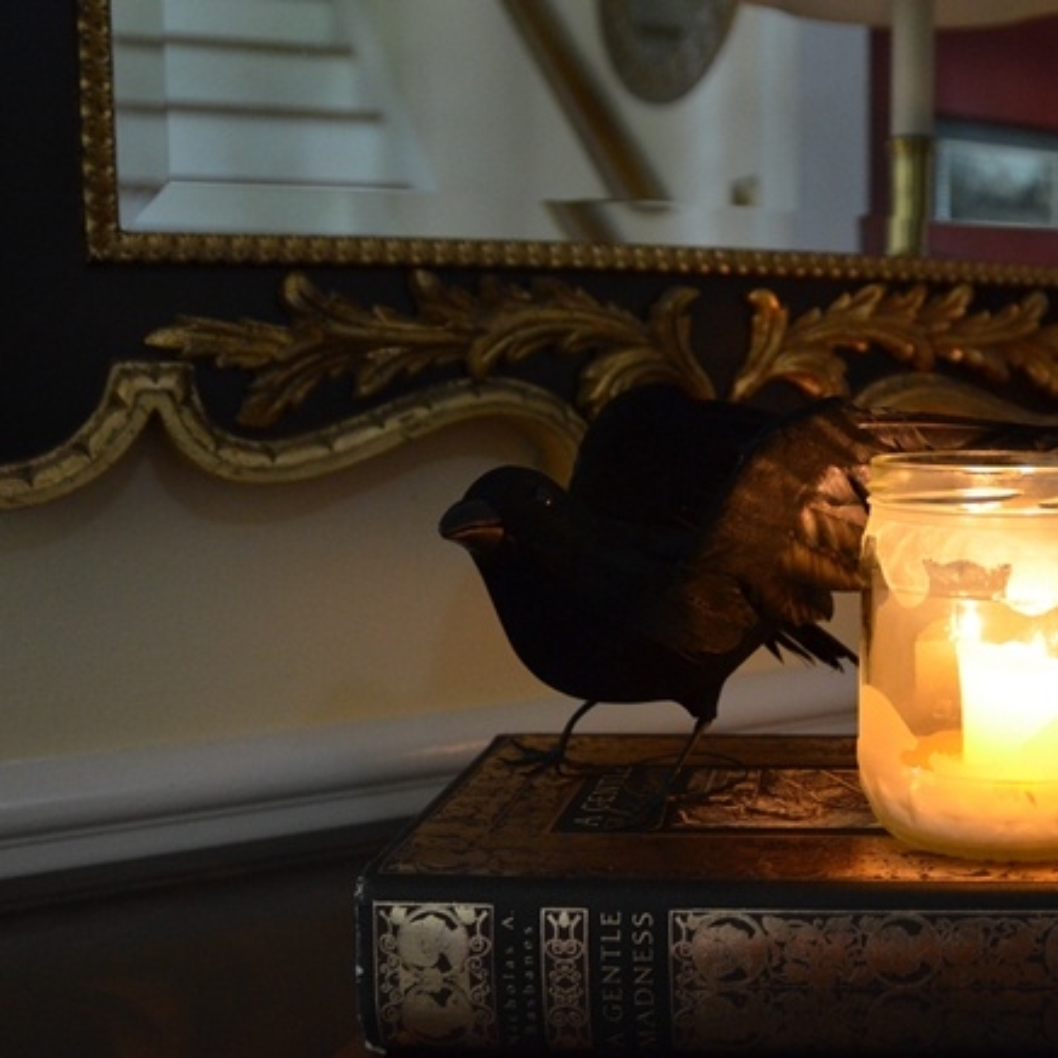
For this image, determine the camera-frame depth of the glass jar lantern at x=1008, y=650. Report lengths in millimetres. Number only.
598
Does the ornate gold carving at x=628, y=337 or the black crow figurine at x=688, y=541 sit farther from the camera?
ornate gold carving
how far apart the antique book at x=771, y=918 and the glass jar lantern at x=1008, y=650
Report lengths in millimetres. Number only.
105
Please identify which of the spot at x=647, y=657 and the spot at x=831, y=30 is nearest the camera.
spot at x=647, y=657
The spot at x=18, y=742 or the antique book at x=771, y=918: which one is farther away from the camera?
spot at x=18, y=742
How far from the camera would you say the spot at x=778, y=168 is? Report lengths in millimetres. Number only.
823
